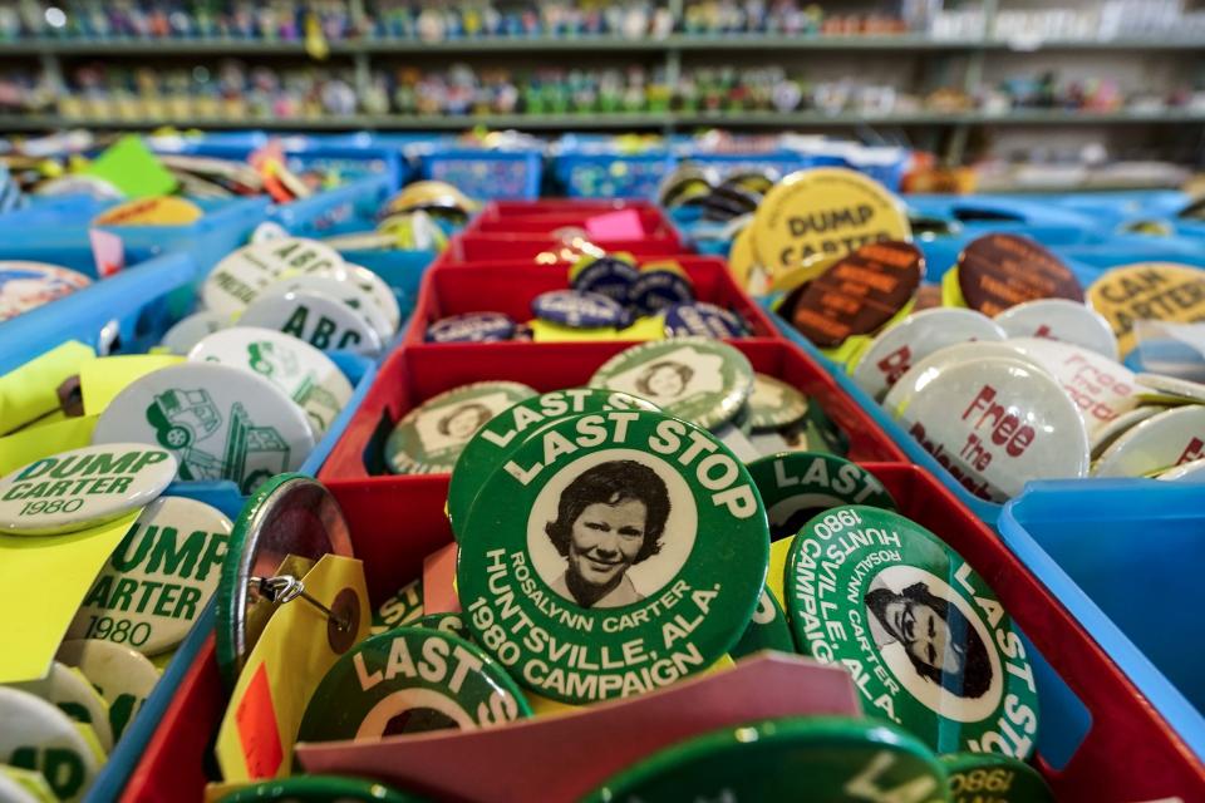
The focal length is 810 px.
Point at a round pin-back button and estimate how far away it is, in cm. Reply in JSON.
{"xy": [613, 556], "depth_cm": 16.6}
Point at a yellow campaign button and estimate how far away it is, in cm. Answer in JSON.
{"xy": [824, 217], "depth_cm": 38.0}
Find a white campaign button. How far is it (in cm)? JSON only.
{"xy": [212, 423], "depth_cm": 21.6}
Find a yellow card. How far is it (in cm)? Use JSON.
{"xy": [286, 675], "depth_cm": 15.8}
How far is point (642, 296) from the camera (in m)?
0.359
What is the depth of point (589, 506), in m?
0.169
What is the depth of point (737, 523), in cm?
16.3
